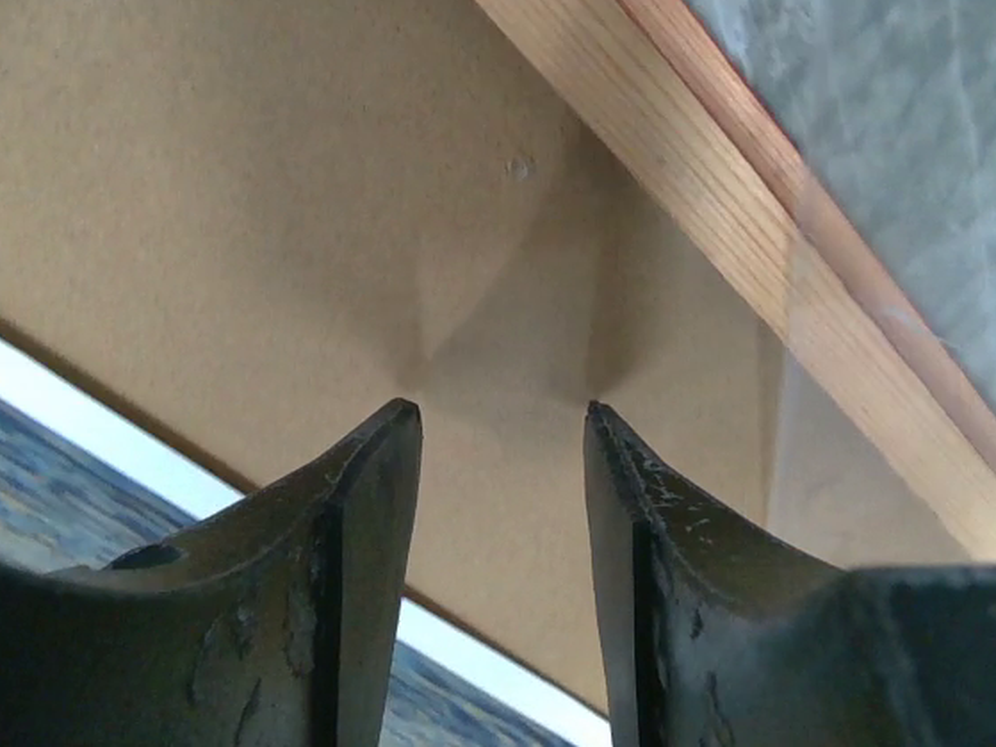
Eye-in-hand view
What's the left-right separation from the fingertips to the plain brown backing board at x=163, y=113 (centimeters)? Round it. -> left: 6 centimeters
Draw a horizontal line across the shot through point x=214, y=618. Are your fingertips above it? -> yes
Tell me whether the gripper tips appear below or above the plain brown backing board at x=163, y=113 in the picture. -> below
